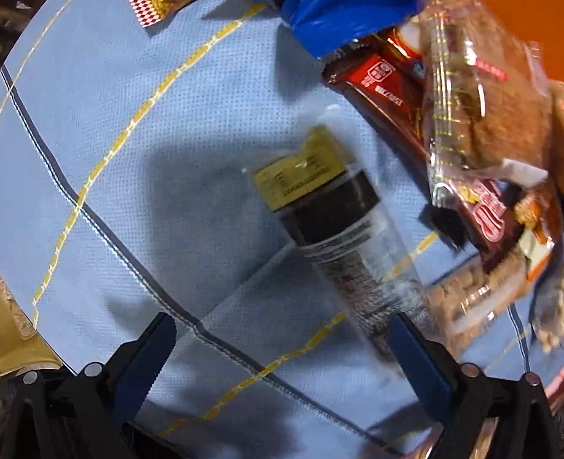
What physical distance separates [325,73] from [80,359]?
257 mm

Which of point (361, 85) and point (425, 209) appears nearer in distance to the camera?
point (361, 85)

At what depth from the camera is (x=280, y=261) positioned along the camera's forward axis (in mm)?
123

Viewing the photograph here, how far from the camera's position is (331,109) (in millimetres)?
108

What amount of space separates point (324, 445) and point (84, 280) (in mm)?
222

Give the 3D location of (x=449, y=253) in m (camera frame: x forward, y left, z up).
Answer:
(0.121, -0.093, -0.012)

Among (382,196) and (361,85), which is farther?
(382,196)

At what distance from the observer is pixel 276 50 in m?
0.102

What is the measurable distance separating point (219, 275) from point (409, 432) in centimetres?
21.6

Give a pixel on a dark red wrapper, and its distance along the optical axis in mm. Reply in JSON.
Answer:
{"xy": [385, 88], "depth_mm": 94}

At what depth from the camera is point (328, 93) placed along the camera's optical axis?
0.107 metres

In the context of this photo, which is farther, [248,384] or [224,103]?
[248,384]

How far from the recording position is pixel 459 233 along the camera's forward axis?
0.117 metres

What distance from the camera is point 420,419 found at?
15.2 centimetres

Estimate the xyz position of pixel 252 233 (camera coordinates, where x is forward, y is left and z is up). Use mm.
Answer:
(120, 14, -2)

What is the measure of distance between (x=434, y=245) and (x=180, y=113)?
0.144 m

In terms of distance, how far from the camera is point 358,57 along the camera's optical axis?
9.3 cm

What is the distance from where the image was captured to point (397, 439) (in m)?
0.159
